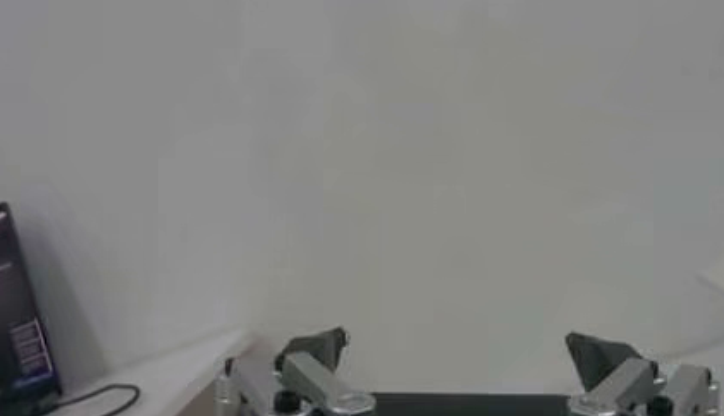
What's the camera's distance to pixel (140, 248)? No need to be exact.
80 cm
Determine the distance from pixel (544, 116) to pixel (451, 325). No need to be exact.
28 cm
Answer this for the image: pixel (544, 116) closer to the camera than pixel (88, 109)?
yes
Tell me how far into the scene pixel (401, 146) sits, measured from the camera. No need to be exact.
69 cm
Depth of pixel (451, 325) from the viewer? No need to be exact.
71 cm
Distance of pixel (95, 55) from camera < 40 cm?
no
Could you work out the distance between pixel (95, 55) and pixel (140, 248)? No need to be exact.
25 cm
